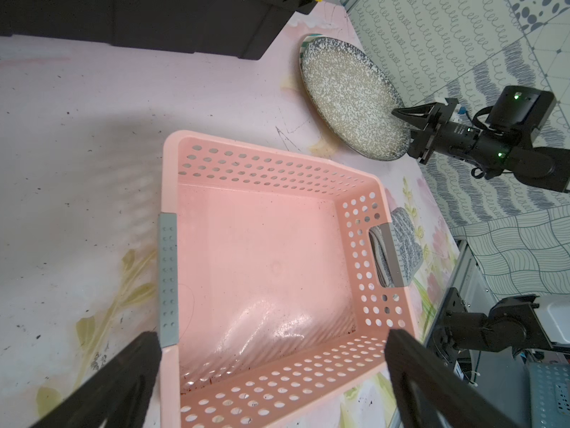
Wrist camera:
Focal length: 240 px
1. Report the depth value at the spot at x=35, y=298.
About 6.7 in from the camera.
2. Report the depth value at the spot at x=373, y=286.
About 13.5 in from the camera.
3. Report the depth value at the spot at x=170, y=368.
About 5.6 in from the camera.
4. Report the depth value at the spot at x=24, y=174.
About 7.1 in from the camera.
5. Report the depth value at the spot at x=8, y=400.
About 6.0 in from the camera.
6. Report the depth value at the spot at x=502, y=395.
About 22.0 in from the camera.
